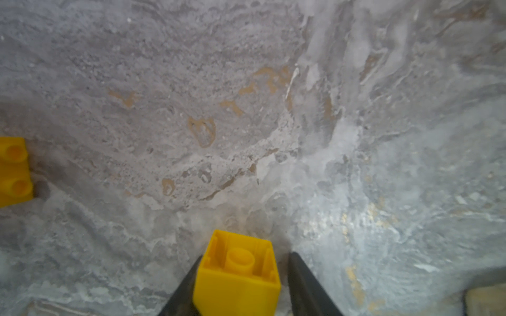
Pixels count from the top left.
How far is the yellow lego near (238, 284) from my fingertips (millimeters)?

30 mm.

